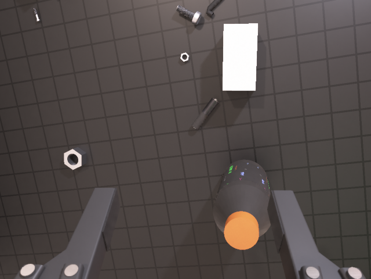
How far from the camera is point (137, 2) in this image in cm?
39.4

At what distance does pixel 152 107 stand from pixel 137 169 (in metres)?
0.088

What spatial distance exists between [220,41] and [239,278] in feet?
1.045

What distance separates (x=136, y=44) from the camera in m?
0.404

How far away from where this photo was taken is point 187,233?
0.437m

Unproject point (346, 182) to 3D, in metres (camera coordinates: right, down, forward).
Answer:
(0.200, 0.053, 0.381)

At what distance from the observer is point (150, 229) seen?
448 mm

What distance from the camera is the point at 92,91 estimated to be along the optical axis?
1.403 feet

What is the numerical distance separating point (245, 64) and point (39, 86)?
0.286 metres

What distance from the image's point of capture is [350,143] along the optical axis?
0.372m

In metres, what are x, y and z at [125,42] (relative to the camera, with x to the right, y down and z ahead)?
(-0.078, -0.125, 0.406)

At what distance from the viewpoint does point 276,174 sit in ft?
1.302

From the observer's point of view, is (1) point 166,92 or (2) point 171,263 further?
(2) point 171,263

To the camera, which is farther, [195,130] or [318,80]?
[195,130]

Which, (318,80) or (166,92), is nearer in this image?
(318,80)

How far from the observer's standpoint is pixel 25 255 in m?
0.500

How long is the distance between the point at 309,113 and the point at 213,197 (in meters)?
0.164
